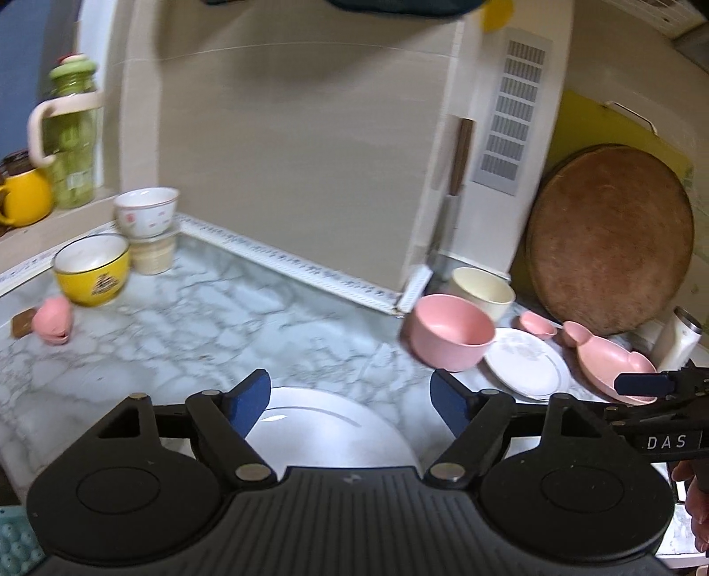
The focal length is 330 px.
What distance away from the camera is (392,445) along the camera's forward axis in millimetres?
272

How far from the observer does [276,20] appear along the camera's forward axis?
1.000 feet

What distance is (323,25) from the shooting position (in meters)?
0.291

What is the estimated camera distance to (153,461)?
55mm

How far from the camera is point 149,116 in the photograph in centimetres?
43.9

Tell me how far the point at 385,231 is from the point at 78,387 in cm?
40.7

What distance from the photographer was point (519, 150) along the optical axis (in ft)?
1.537

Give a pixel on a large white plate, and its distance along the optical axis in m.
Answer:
(328,434), 0.289 m

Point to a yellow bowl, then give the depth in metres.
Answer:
(93, 270), 0.336 metres

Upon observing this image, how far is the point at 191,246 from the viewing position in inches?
20.38

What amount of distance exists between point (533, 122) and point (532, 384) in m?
0.418

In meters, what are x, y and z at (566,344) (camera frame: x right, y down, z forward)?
(0.393, 0.090, 0.507)

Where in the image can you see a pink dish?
(51, 319)

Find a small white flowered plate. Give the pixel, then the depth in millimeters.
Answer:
(525,363), 443 millimeters

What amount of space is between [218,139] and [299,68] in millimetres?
169

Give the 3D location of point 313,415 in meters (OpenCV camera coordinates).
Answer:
(-0.036, 0.115, 0.300)

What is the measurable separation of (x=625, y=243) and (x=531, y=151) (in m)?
0.241

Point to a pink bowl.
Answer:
(450,330)

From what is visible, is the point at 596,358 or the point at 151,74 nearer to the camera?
the point at 151,74

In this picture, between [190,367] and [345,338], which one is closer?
[190,367]

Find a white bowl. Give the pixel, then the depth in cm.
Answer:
(146, 213), 41.1 cm

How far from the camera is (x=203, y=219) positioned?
505 mm

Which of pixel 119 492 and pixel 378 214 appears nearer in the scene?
pixel 119 492
